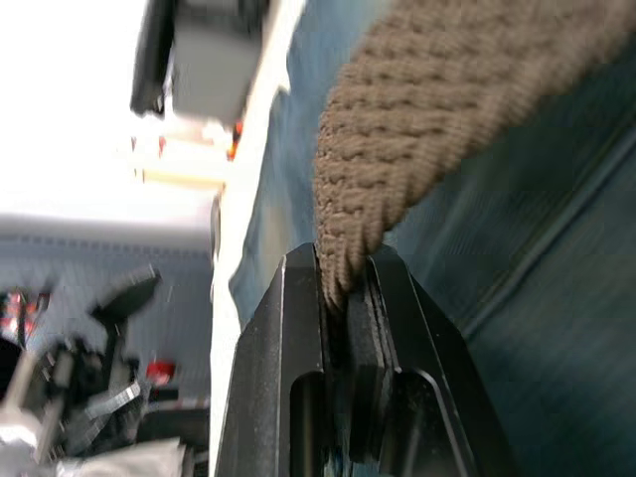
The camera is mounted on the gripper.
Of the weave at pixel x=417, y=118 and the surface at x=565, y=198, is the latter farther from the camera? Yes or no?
yes
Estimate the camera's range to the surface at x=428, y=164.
~62 mm
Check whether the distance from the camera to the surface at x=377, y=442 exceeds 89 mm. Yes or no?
no
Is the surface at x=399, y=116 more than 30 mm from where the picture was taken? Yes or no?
yes
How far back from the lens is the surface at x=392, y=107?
~66 mm
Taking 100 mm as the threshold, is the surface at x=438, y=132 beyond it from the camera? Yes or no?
no
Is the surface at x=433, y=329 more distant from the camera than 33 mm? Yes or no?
yes
